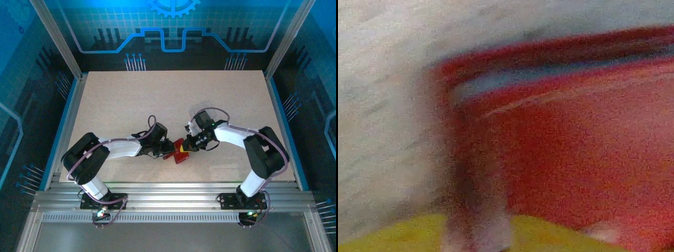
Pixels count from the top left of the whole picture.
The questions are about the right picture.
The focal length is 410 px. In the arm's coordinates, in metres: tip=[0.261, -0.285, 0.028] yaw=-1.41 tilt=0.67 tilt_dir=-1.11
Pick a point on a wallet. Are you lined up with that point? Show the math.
Wallet: at (626, 151)
Where the gripper would land if lowered vertically: (469, 231)
Offset right in the image ≈ 0.031 m
Offset up in the image ≈ 0.018 m
Image right, in the arm's axes = (cos(yaw), sin(yaw)) = (cos(-1.41), sin(-1.41)) = (0.160, -0.987)
Image up, in the arm's axes = (-sin(yaw), cos(yaw)) = (0.987, 0.160)
Move = offset right · image right + offset up · image up = 0.031 · (0.160, -0.987) + 0.018 · (0.987, 0.160) = (0.023, -0.028) m
Goal = tip + move = (0.261, -0.285) + (0.023, -0.028) = (0.284, -0.313) m
Length of the move = √(0.023² + (-0.028)²) = 0.036 m
Lined up (within 0.02 m)? 0.036 ≥ 0.02, so no
